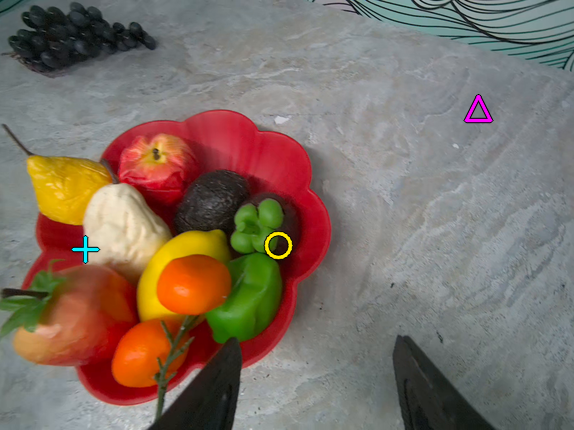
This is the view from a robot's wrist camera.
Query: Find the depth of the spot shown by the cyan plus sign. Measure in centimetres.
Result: 20.8 cm
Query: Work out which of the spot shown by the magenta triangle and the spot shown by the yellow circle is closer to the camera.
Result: The spot shown by the yellow circle
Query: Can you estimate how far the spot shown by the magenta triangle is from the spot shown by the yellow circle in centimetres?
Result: 37.2 cm
